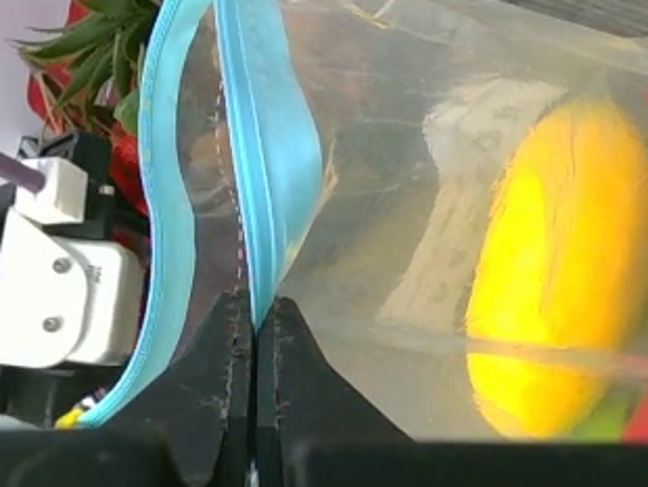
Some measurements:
**Question:** How far from the camera would you say point (x=348, y=412) is?
**Answer:** 0.091 m

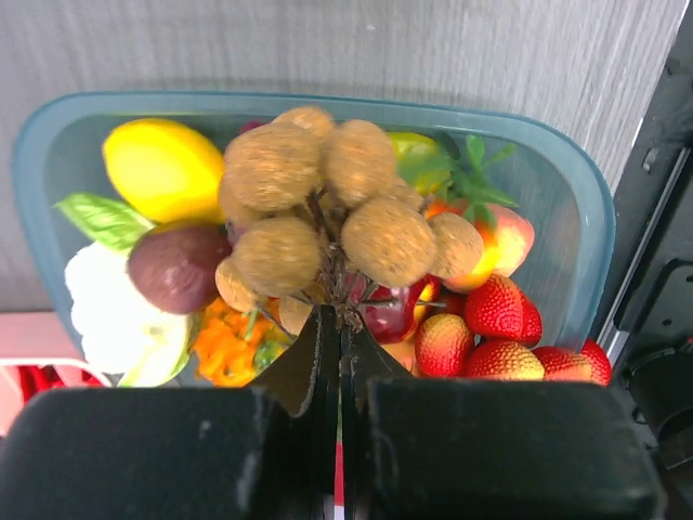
**Question:** How far from the camera would you say point (x=219, y=105) is?
**Answer:** 0.223 m

